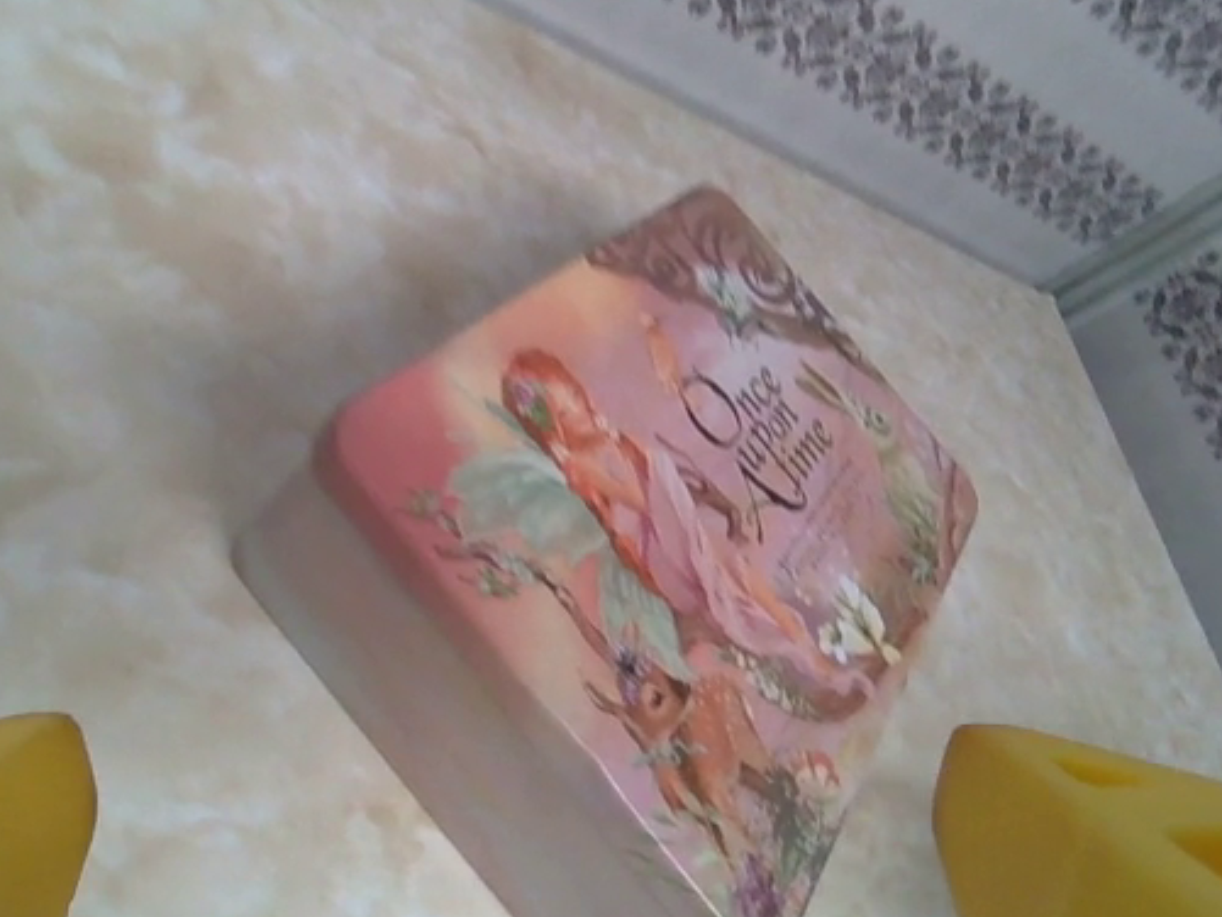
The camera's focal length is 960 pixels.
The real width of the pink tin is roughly 17.5 cm.
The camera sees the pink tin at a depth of 26.7 cm.
